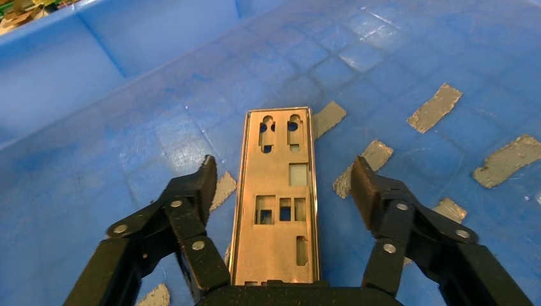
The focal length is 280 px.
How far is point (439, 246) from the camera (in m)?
0.105
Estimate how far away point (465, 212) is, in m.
0.166
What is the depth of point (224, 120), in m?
0.244
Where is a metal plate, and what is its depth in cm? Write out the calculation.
Pixel: (279, 197)
Edges: (237, 198), (316, 194)
Size in the image = √((316 − 237)² + (198 − 194)²) = 79 px
Real size ≈ 5.3 cm
Depth = focal length × real size / size in the image = 280 × 5.3 / 79 = 18.8 cm
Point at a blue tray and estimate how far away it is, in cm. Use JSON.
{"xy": [96, 96], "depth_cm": 28.6}
